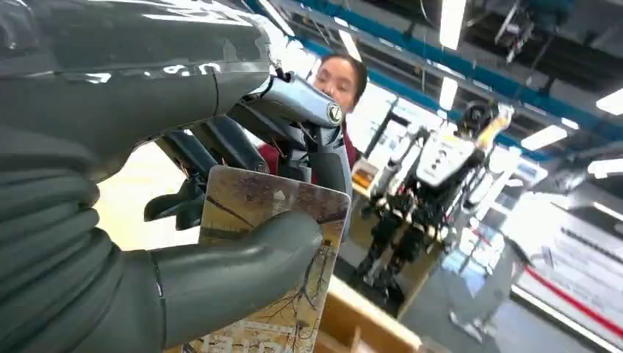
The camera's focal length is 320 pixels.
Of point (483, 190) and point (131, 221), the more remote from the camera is point (483, 190).
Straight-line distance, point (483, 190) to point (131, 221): 186.3 cm.
